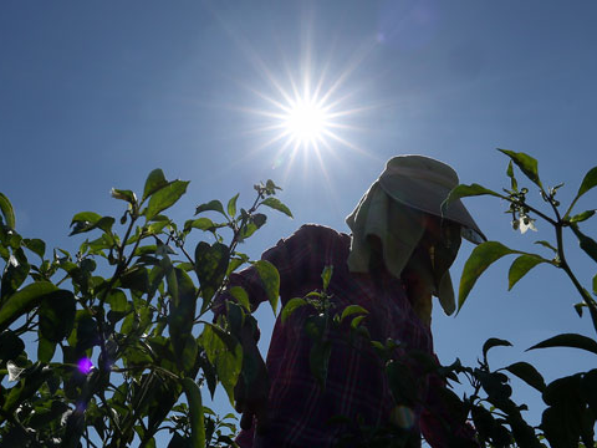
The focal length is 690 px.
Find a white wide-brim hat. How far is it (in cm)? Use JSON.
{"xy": [428, 191], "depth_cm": 174.3}
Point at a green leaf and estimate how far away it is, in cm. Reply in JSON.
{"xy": [223, 355], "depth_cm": 101.1}
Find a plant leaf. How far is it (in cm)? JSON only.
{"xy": [571, 344], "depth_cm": 75.6}
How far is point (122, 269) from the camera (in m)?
0.948
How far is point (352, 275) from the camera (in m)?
1.676
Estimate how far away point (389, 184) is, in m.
1.773
